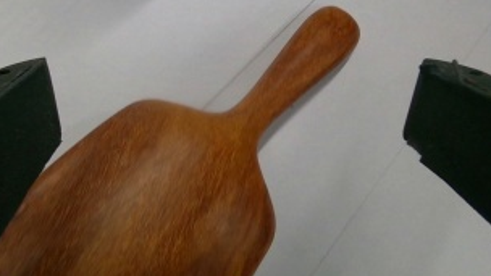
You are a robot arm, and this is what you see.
Someone facing the camera is told to glance toward the wooden spoon located at <144, 220>. With 12 o'clock straight ahead, should they glance nearer 9 o'clock or 3 o'clock?
(A) 9 o'clock (B) 3 o'clock
Answer:
(B)
Would turning the camera right swing it away from or toward the wooden spoon located at <144, 220>?
(A) toward (B) away from
Answer:
(B)
If fog creeps into the image from the top edge, which of the narrow handle located at <322, 42> or the wooden spoon located at <144, 220> is swallowed first?
(A) the wooden spoon (B) the narrow handle
Answer:
(B)
